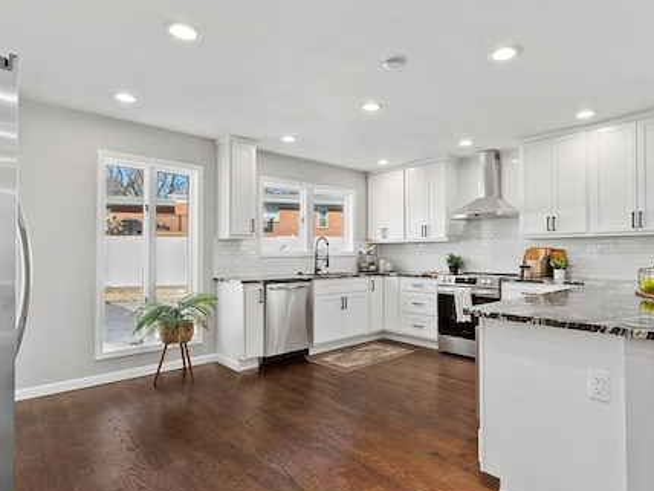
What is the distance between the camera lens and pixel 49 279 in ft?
12.1

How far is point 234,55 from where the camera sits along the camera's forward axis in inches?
107

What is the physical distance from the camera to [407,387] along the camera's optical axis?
11.7 ft

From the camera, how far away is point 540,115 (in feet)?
11.9

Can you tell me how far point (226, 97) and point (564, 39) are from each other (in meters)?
2.47

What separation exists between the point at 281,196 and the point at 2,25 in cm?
335

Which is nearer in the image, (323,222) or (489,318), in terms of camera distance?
(489,318)

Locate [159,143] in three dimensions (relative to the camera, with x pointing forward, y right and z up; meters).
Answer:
(4.34, -1.66, 1.03)

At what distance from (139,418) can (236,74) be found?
258cm

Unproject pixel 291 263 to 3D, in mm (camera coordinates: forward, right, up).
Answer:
(5478, -443, -246)

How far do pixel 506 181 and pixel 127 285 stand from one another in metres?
4.42

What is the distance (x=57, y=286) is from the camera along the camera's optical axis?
372 centimetres

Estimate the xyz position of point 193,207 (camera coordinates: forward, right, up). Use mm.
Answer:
(4585, -1413, 409)

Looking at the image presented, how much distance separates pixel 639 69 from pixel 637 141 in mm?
1090

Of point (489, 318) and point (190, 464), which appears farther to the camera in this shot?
point (190, 464)

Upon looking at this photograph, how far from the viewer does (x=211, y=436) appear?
2747mm

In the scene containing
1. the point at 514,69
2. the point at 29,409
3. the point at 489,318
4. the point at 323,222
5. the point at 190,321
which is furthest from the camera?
the point at 323,222

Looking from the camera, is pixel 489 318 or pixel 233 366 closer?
pixel 489 318

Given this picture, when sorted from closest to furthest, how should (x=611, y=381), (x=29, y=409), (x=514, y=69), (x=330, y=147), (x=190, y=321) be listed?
(x=611, y=381) → (x=514, y=69) → (x=29, y=409) → (x=190, y=321) → (x=330, y=147)

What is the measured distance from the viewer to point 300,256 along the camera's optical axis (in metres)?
5.58

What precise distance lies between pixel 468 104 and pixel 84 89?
3.07 meters

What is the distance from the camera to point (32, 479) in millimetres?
2323

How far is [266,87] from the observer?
10.6 ft
